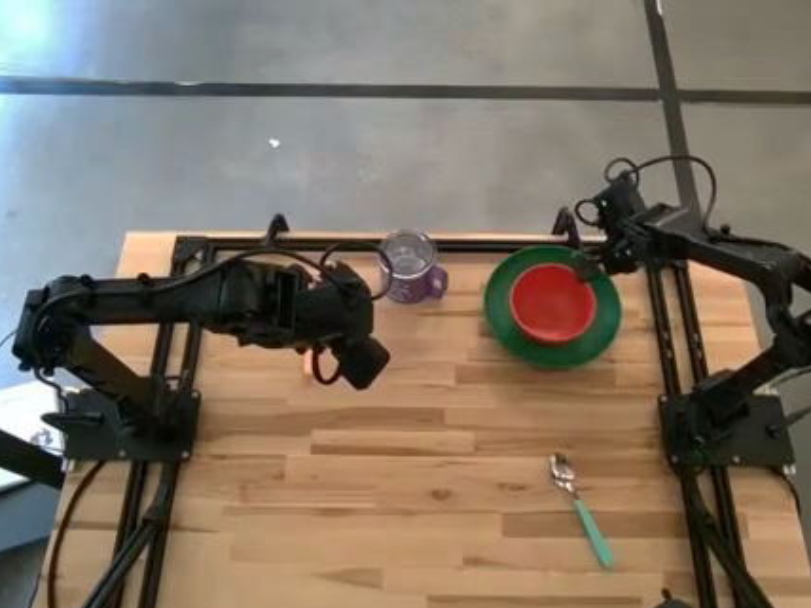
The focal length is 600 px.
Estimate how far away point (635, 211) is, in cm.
90.8
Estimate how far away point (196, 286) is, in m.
0.625
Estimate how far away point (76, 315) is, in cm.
62.1
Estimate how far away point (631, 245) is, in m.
0.928
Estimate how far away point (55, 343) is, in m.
0.649
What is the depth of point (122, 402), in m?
0.865
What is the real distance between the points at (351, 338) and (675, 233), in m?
0.463
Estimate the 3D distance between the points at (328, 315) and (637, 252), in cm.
52.2
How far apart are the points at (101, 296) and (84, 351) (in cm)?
13.8
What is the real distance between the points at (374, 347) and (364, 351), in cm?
1.3
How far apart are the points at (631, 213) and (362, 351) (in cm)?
47.4
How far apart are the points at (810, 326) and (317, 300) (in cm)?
55.2
